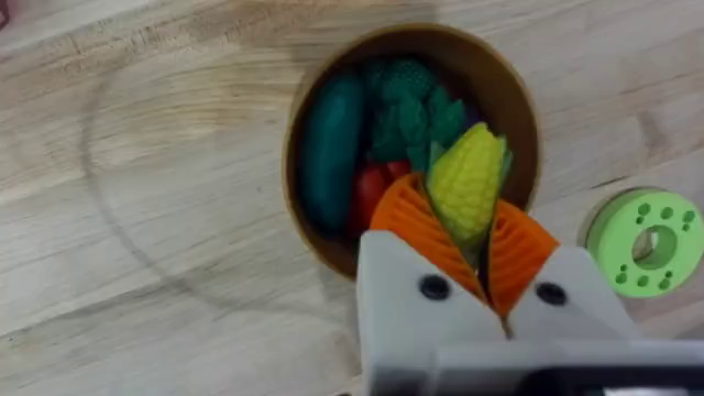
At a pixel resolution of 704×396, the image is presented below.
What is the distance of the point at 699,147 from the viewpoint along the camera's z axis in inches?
12.99

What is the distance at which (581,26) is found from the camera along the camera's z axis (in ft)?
1.023

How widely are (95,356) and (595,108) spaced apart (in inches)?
17.39

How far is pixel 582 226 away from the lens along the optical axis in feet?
1.084

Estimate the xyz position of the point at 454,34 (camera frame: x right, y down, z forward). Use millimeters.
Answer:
(57, -89, 214)

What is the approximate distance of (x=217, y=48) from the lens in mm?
294

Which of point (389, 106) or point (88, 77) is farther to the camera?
point (88, 77)

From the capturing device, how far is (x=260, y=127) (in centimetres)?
30.3

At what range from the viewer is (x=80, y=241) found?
0.303 meters

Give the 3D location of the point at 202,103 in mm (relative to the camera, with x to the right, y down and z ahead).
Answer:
(-108, -73, 298)

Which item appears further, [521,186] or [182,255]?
[182,255]

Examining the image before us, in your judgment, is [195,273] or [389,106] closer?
[389,106]

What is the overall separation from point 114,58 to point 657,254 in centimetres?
45.2

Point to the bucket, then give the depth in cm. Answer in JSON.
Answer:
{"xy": [331, 241], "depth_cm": 24.6}

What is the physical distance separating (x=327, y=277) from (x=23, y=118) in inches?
9.90

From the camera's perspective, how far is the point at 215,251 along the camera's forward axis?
0.311 m

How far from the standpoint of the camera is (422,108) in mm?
226

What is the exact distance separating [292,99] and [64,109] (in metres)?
0.165

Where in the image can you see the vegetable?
(468, 182)
